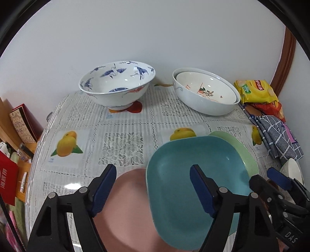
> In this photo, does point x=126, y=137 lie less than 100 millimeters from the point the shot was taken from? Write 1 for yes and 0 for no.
0
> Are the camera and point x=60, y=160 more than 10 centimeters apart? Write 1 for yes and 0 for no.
1
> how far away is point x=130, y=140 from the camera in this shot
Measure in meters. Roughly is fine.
0.22 meters.
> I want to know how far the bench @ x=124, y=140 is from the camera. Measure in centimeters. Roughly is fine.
22 centimeters.
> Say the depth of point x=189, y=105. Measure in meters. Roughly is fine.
0.26 meters.
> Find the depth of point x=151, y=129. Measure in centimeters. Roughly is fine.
24 centimeters.
